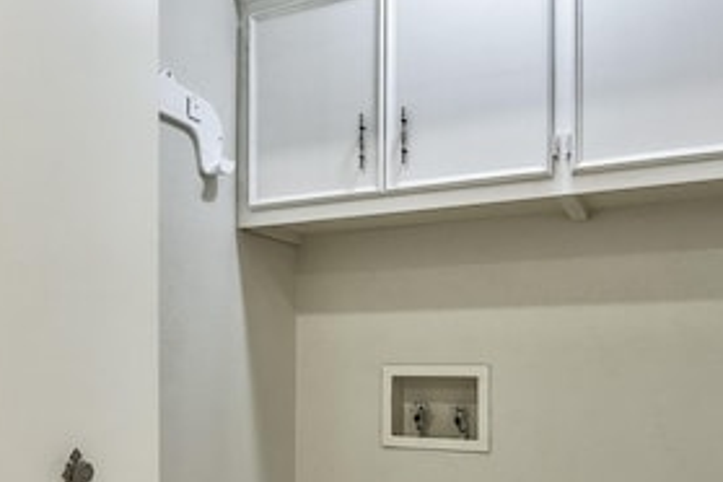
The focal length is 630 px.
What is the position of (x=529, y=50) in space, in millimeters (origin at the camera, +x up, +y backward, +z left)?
(472, -1771, -445)

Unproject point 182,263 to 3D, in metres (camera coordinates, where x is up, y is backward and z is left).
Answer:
(-0.08, -1.77, 0.49)

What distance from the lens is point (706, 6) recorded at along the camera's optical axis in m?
1.60

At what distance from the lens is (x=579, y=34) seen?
172 centimetres

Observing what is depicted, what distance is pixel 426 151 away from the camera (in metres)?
1.85

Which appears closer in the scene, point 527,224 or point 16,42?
point 16,42

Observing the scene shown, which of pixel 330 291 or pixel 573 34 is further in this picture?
pixel 330 291

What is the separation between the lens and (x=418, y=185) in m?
1.83

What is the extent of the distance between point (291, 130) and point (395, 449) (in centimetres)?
106

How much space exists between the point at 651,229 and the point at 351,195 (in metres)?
0.86

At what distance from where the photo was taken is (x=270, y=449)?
6.62 ft

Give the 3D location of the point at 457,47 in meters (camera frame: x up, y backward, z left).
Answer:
(0.50, -1.86, -0.27)

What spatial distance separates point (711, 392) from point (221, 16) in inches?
70.9

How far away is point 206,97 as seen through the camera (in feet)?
6.47

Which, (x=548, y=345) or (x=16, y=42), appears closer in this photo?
(x=16, y=42)

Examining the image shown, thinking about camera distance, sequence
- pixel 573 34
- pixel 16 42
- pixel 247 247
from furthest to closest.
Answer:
pixel 247 247 > pixel 573 34 > pixel 16 42

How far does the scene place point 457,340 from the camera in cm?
198

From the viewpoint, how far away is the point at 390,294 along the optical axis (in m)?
2.10

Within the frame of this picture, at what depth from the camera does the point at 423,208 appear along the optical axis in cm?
183

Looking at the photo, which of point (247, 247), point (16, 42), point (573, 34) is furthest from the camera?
point (247, 247)

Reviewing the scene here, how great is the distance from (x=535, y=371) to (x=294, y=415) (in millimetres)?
850

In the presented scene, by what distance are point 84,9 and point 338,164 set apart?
2.93ft

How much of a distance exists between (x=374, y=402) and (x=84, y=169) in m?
1.27
